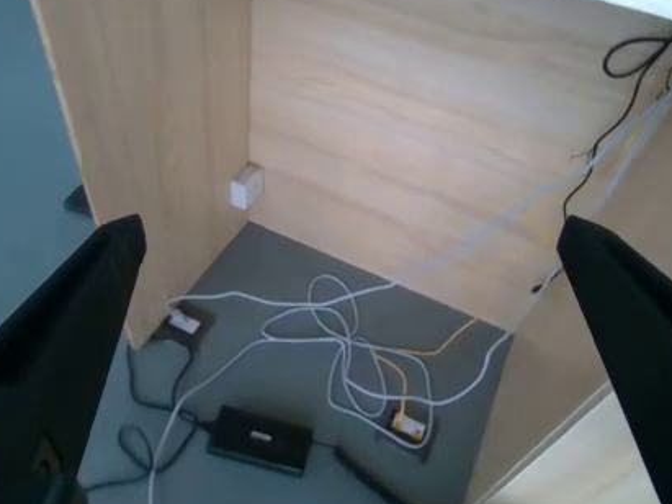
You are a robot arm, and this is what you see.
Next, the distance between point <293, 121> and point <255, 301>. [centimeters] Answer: Estimated: 42.5 centimeters.
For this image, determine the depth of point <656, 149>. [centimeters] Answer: About 82.5 centimeters from the camera.
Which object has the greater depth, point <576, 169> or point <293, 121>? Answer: point <293, 121>
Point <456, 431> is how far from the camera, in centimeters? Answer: It's about 114.1 centimeters away.
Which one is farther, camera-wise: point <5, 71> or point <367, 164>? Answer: Point <5, 71> lies farther out.
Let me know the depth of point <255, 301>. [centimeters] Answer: Depth: 127.9 centimeters.
